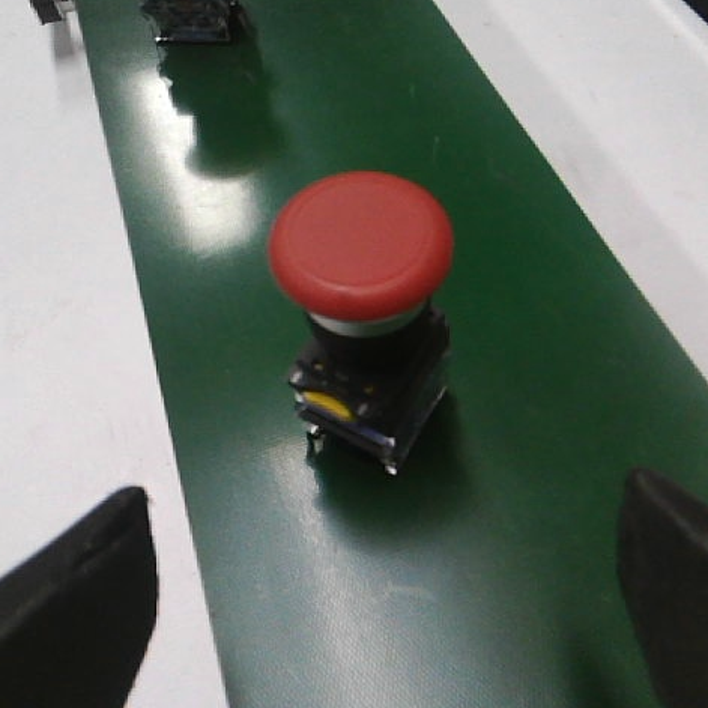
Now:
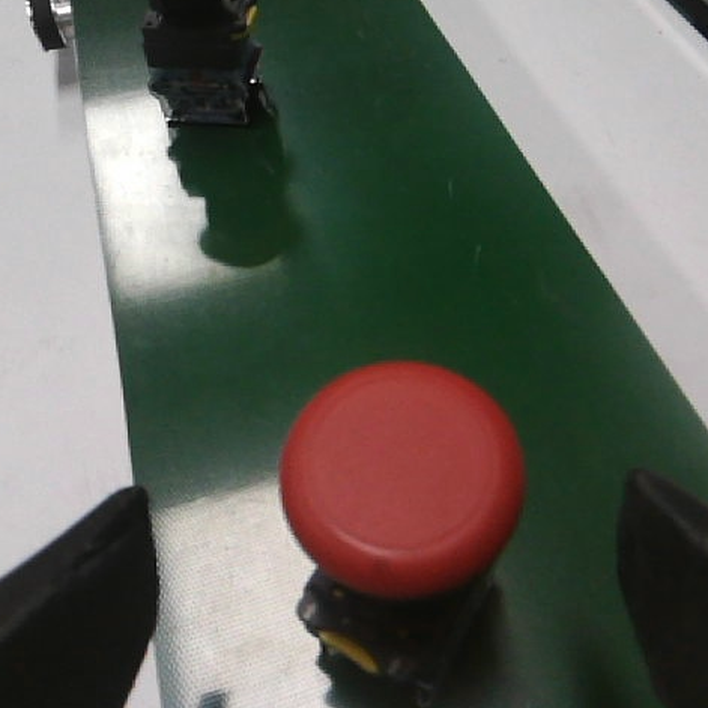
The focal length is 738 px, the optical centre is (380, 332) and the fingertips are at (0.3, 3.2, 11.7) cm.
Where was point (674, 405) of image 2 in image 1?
[661, 343]
